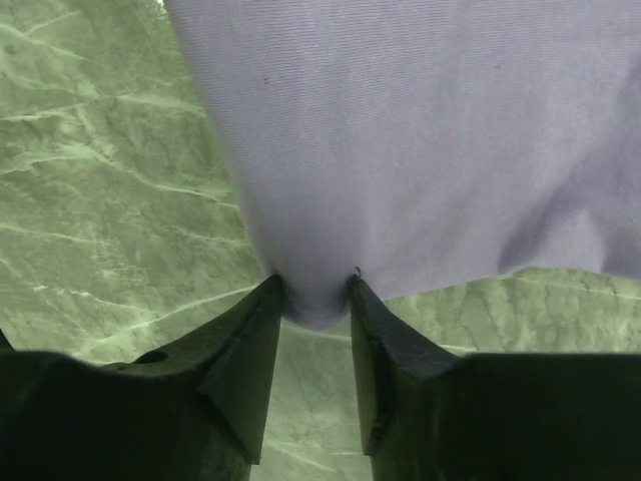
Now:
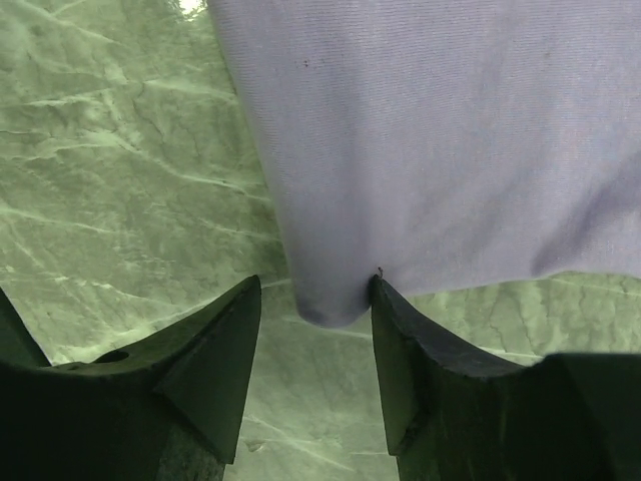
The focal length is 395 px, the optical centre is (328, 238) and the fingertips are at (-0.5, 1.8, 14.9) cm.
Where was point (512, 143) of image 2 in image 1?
[471, 150]
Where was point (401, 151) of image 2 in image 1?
[365, 162]
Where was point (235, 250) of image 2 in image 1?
[210, 256]
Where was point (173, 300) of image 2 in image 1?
[151, 306]
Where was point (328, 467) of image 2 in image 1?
[309, 468]
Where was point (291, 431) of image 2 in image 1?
[272, 433]
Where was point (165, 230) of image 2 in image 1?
[141, 239]
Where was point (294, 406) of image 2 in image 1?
[274, 408]
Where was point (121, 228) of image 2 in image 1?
[98, 238]
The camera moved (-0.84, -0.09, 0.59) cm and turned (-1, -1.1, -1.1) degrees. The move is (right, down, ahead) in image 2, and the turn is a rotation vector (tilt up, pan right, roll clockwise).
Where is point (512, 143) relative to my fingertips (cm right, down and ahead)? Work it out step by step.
In image 1: (471, 150)
Lens distortion: small
Without the rotation = (471, 150) rotated by (1, 1.1, 1.1) degrees = (482, 145)
Shift in x = 482 - 512 = -30 px
Pixels from centre = 482 - 328 = 154 px
Depth = (focal length * move right - pixels from centre * move ahead) / shift = (395 * (-0.84) - 154 * 0.59) / (-30) = (-331.8 - 90.86) / (-30) = -422.66 / (-30) = 14.1 cm
Right of the camera = (x - centre x) * depth / focal length = (512 - 328) * 14.1 / 395 = 6.6 cm
Down from the camera = (y - centre y) * depth / focal length = (143 - 238) * 14.1 / 395 = -3.4 cm
Offset = (right, down, depth) - fingertips = (6.6, -3.4, 14.1) - (-0.5, 1.8, 14.9) = (7.1, -5.2, -0.8) cm
Between the fingers? no
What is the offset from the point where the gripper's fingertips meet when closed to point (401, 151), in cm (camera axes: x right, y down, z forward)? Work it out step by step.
In image 1: (365, 162)
Lens distortion: small
Without the rotation = (365, 162) rotated by (1, 1.1, 1.1) degrees = (374, 155)
Shift in x = 374 - 401 = -27 px
Pixels from centre = 374 - 328 = 46 px
Depth = (focal length * move right - pixels from centre * move ahead) / shift = (395 * (-0.84) - 46 * 0.59) / (-27) = (-331.8 - 27.14) / (-27) = -358.94 / (-27) = 13.3 cm
Right of the camera = (x - centre x) * depth / focal length = (401 - 328) * 13.3 / 395 = 2.5 cm
Down from the camera = (y - centre y) * depth / focal length = (151 - 238) * 13.3 / 395 = -2.9 cm
Offset = (right, down, depth) - fingertips = (2.5, -2.9, 13.3) - (-0.5, 1.8, 14.9) = (3.0, -4.7, -1.6) cm
Between the fingers? no
